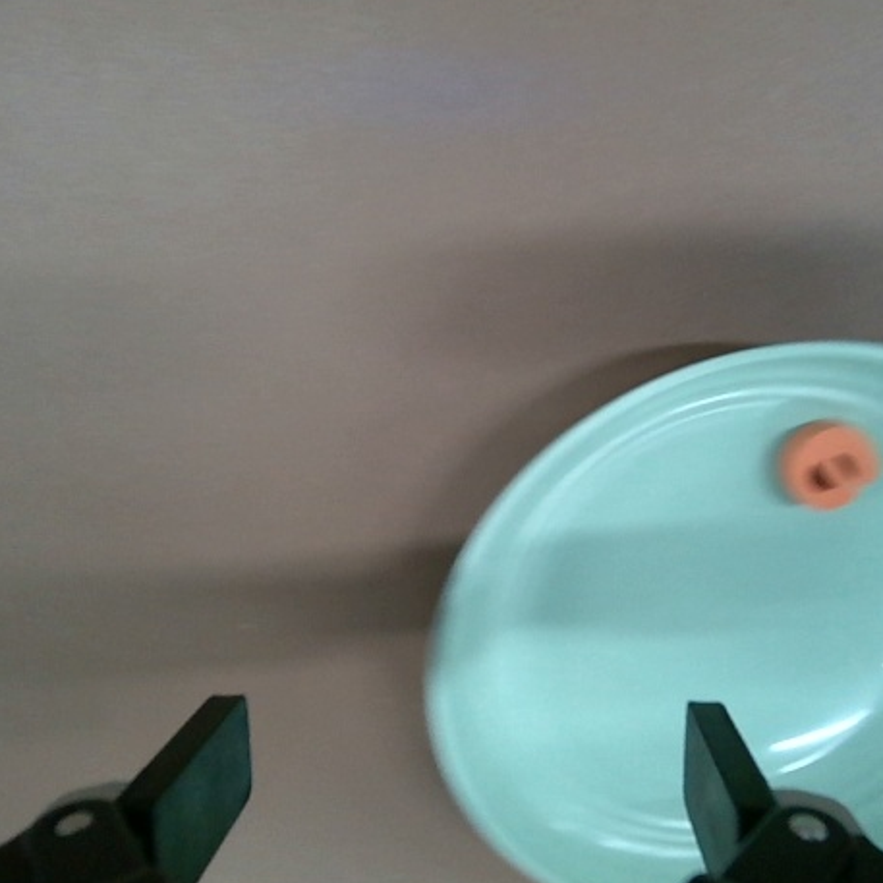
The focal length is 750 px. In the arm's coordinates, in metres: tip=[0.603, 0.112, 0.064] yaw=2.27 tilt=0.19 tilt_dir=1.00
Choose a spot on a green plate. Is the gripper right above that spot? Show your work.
Green plate: pixel (729, 615)
Where the gripper would land: (472, 610)
Offset right in the picture ≈ 0.080 m
Offset up in the picture ≈ -0.015 m
Picture right, in the arm's axes = (cos(yaw), sin(yaw)) = (cos(2.27), sin(2.27)) = (-0.644, 0.765)
Picture up, in the arm's axes = (-sin(yaw), cos(yaw)) = (-0.765, -0.644)
Move = offset right × picture right + offset up × picture up = 0.080 × (-0.644, 0.765) + (-0.015) × (-0.765, -0.644) = (-0.040, 0.071) m
Goal = tip + move = (0.603, 0.112) + (-0.040, 0.071) = (0.563, 0.183) m
Length of the move = √((-0.040)² + 0.071²) = 0.081 m
Lined up (within 0.02 m)? 0.081 ≥ 0.02, so no
